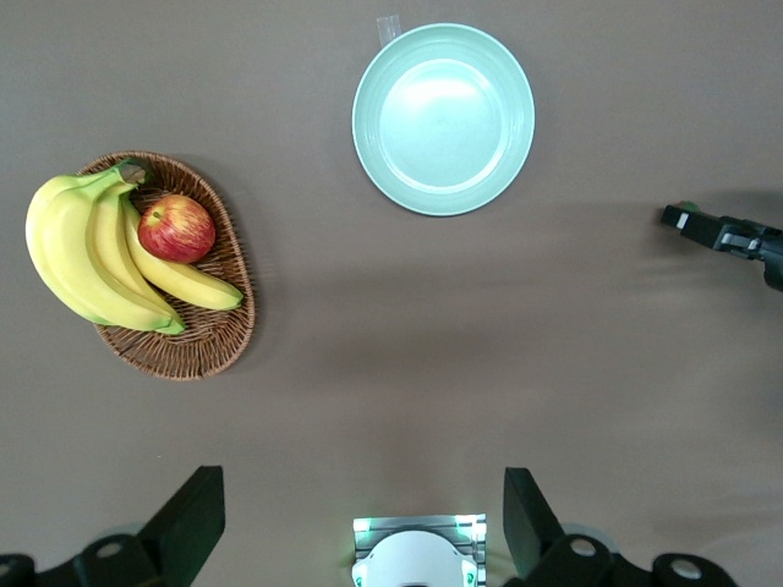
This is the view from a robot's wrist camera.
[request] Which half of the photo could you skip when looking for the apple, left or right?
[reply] right
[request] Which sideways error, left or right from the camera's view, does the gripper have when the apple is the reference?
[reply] right
